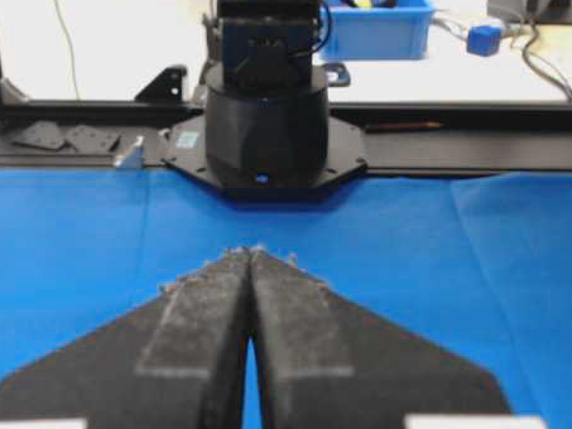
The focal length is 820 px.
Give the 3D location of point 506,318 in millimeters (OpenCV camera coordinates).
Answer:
(168, 79, 629)

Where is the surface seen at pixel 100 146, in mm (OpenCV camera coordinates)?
(-193, -70, 849)

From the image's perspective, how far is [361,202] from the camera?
776 mm

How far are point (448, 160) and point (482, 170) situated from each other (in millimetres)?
37

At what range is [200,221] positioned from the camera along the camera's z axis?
73.1cm

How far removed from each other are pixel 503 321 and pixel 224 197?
0.911 feet

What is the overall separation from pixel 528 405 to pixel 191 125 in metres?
0.451

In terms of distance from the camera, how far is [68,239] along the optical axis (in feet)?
2.278

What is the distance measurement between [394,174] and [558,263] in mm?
192

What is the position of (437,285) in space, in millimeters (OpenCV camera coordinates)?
(121, 57, 662)

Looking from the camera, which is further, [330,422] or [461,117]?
[461,117]

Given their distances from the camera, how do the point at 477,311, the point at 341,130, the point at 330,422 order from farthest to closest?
the point at 341,130 > the point at 477,311 > the point at 330,422

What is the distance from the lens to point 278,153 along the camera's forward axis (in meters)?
0.732

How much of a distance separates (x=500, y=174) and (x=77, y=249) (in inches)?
16.75

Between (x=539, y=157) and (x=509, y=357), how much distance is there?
343 millimetres

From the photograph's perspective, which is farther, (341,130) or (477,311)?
(341,130)

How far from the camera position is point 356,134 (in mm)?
838

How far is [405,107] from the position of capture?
0.914 m

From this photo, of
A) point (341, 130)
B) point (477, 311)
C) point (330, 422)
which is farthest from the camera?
point (341, 130)

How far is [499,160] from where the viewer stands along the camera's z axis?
85.8 centimetres

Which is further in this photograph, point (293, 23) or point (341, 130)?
point (341, 130)

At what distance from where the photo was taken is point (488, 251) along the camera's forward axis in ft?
2.337

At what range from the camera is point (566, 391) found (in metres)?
0.560
